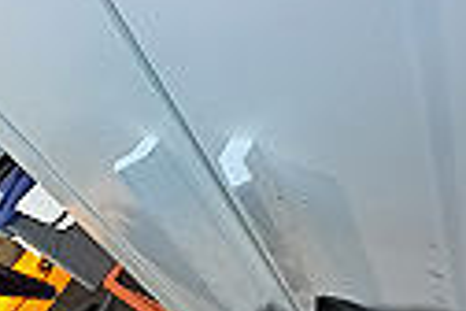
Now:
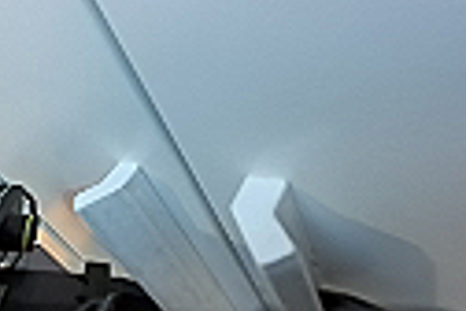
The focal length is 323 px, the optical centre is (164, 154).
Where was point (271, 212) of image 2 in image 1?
[242, 159]
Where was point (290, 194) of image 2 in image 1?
[256, 149]
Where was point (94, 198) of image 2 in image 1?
[129, 162]
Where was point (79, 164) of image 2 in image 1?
[112, 143]
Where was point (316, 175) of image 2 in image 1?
[268, 135]
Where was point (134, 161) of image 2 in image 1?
[155, 135]
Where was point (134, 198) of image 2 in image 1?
[156, 163]
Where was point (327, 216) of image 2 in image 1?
[279, 162]
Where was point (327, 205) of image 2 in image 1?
[278, 154]
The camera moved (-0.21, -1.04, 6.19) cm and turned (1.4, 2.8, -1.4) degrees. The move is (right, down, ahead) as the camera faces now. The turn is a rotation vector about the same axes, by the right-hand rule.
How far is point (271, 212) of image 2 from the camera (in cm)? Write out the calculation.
In image 1: (242, 159)
Lens distortion: small
With the camera's turn undone = (242, 159) rotated by (-1.4, -2.8, 1.4) degrees = (225, 169)
Shift in x = 225 - 271 = -46 px
Pixels from centre = 225 - 164 = 61 px
Depth = (focal length × move right - pixels from centre × move ahead) / shift = (323 × (-0.21) - 61 × 6.19) / (-46) = (-67.83 - 377.59) / (-46) = -445.42 / (-46) = 9.7 cm
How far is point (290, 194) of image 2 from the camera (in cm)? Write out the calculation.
In image 1: (256, 149)
Lens distortion: small
With the camera's turn undone = (256, 149) rotated by (-1.4, -2.8, 1.4) degrees = (239, 159)
Shift in x = 239 - 290 = -51 px
Pixels from centre = 239 - 164 = 75 px
Depth = (focal length × move right - pixels from centre × move ahead) / shift = (323 × (-0.21) - 75 × 6.19) / (-51) = (-67.83 - 464.25) / (-51) = -532.08 / (-51) = 10.4 cm
